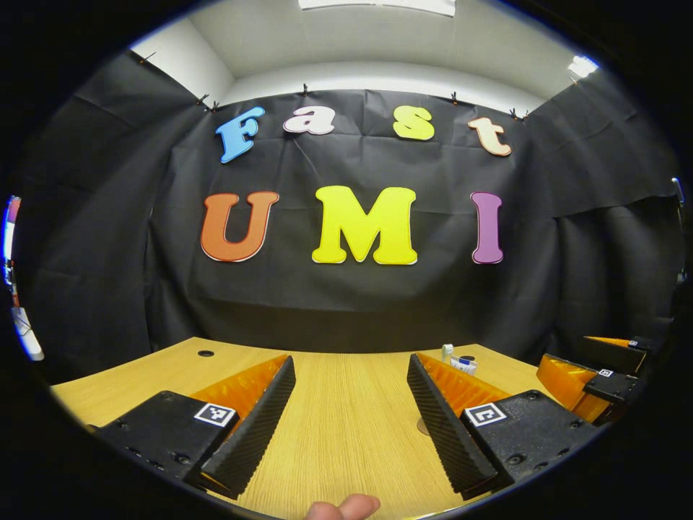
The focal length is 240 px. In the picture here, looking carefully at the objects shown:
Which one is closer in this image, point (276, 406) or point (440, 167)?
point (276, 406)

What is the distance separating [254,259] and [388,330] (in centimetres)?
40.6

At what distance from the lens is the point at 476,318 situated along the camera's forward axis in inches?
22.09

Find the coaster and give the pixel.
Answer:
(421, 427)

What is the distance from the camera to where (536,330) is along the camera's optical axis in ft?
1.744

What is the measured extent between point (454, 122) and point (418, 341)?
29.40 inches

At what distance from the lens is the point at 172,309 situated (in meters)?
0.549

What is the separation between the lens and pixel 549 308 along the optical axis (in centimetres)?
51.1

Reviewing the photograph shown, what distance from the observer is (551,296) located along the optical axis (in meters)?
0.507

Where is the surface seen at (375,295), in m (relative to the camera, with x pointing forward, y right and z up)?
(0.560, 0.070, -0.098)

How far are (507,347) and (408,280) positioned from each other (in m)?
0.436

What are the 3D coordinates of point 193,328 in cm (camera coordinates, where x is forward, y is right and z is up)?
(56.0, -46.6, -23.3)

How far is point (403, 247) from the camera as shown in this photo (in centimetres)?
56.0

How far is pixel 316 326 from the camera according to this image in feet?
1.844

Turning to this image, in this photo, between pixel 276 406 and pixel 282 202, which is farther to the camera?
pixel 282 202

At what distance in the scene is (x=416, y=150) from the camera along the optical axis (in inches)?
21.98

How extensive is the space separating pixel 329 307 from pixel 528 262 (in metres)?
0.606
